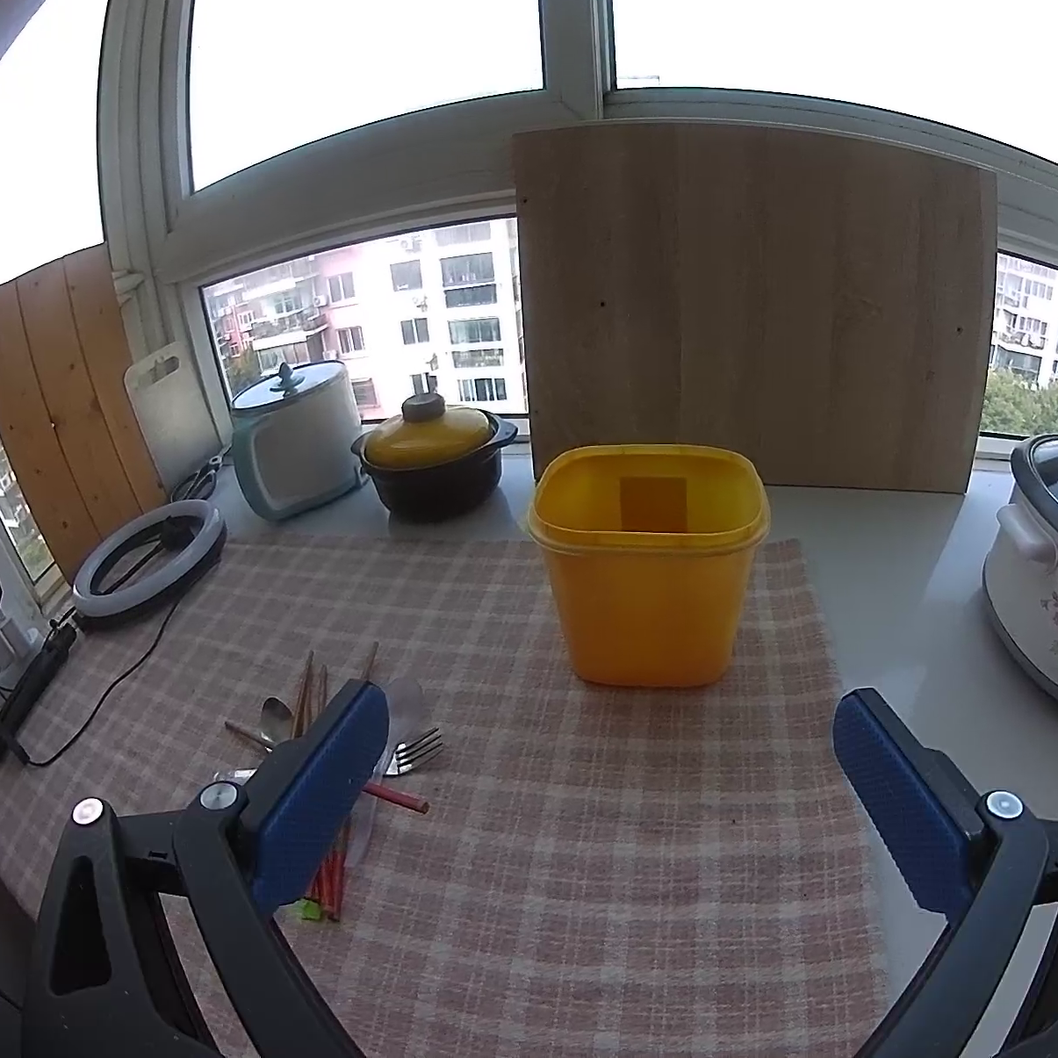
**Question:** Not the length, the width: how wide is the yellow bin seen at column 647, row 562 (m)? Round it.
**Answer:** roughly 0.12 m

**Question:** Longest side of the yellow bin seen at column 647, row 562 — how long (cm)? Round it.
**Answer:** roughly 17 cm

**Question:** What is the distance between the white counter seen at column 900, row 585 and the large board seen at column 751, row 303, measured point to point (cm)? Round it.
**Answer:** roughly 33 cm

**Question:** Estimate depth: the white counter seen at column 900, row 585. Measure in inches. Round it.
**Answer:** roughly 18 in

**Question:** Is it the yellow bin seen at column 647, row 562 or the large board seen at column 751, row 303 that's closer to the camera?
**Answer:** the yellow bin

